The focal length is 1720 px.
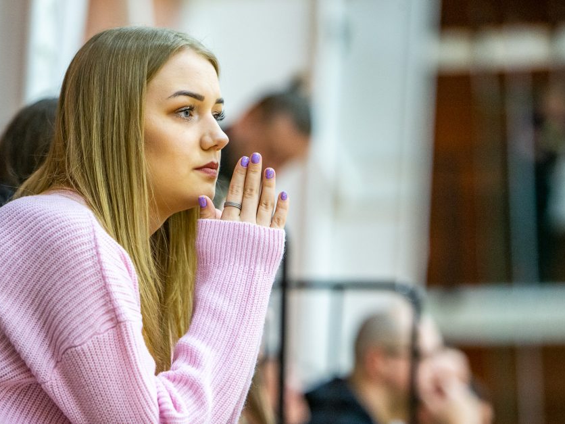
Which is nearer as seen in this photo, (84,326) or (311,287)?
(84,326)

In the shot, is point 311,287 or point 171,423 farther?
point 311,287

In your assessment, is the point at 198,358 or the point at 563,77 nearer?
the point at 198,358

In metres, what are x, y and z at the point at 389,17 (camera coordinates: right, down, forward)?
(0.83, -1.51, 13.41)

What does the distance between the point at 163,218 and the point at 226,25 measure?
8.09 meters

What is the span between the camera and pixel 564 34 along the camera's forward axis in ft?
52.4

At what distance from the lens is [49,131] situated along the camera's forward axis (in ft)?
12.0

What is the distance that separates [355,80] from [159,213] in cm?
1037

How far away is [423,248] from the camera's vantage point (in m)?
14.1

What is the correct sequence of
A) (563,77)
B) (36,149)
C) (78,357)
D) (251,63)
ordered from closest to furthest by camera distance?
(78,357) → (36,149) → (251,63) → (563,77)

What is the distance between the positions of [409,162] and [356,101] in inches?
39.1

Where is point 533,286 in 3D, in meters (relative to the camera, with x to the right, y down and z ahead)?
(1.96, 0.58, 13.44)

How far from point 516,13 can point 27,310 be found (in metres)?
14.2

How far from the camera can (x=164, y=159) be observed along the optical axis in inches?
104

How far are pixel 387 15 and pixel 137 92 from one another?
35.7 feet

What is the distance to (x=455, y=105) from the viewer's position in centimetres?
1620

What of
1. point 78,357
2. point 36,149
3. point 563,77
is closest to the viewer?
point 78,357

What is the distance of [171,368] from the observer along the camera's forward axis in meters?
2.37

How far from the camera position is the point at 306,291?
10.6m

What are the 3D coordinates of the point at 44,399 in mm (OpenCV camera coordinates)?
(-327, 258, 2361)

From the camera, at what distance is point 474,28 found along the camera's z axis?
53.3 feet

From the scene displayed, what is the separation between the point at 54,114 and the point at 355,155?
980 cm

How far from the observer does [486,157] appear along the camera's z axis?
49.9 feet
